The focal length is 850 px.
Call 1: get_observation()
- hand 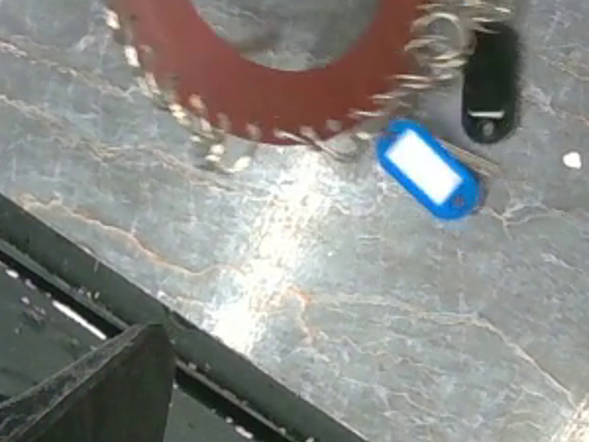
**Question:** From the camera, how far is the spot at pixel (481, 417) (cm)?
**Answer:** 35.0 centimetres

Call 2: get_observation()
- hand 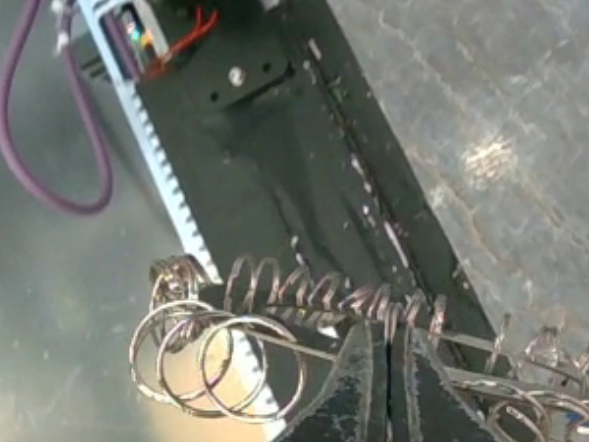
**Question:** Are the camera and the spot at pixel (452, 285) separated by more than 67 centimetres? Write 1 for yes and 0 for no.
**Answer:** 0

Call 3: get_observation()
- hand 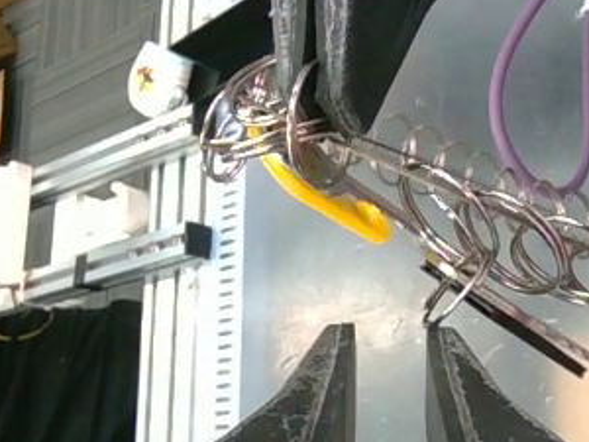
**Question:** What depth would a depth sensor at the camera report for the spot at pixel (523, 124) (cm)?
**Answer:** 55.6 centimetres

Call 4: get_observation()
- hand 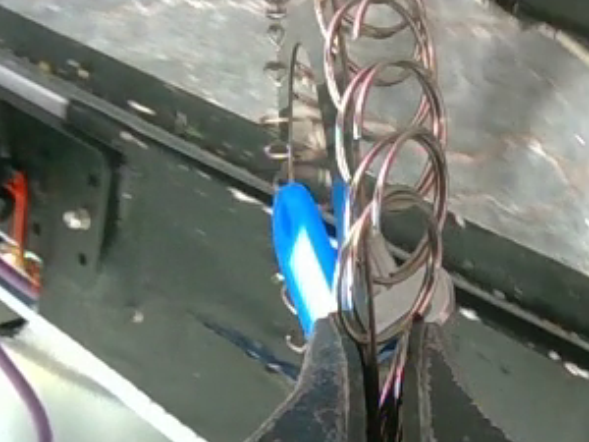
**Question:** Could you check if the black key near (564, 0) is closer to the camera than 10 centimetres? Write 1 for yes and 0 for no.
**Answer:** 0

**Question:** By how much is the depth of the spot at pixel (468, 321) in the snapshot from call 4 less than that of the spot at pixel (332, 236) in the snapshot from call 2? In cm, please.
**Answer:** 26.0 centimetres

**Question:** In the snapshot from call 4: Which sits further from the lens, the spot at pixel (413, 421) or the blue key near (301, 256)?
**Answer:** the blue key near (301, 256)

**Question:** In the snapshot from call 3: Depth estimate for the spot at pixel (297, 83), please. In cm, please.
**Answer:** 13.9 centimetres

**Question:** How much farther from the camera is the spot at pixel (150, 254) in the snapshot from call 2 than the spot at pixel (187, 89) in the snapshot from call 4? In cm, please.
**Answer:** 21.0 centimetres

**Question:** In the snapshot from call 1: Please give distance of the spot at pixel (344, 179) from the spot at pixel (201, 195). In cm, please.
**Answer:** 6.8 centimetres

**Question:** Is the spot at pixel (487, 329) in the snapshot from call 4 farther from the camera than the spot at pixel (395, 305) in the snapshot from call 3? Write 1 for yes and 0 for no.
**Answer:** 0

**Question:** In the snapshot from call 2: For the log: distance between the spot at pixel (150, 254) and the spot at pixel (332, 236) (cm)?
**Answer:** 12.5 centimetres

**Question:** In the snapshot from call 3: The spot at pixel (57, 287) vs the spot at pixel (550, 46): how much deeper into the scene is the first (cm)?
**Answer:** 29.6 centimetres

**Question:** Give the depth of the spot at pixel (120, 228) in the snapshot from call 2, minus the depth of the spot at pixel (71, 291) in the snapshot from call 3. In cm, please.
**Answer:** -26.5 centimetres

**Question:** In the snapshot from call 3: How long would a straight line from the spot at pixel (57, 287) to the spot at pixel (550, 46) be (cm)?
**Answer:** 52.8 centimetres

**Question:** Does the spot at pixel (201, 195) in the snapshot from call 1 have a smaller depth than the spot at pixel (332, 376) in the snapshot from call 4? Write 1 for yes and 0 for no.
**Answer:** 0

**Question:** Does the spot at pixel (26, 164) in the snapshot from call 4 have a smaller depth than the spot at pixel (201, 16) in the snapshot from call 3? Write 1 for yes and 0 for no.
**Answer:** 1

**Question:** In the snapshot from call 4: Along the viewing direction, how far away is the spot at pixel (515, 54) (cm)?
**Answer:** 26.0 centimetres

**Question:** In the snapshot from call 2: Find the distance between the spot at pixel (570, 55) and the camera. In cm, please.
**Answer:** 51.7 centimetres

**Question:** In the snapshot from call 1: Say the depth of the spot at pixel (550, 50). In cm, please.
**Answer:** 32.9 centimetres

